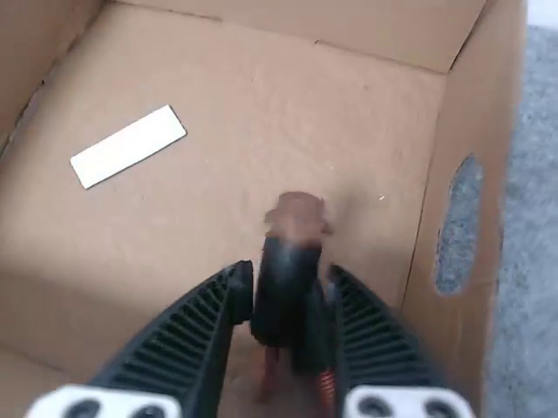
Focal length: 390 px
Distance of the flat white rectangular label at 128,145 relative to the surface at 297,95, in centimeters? 8.3
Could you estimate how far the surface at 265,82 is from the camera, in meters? 0.194
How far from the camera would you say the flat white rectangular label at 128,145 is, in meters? 0.181
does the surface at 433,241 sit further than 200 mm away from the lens No.
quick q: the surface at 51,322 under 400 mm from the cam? Yes.
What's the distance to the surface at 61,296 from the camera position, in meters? 0.160
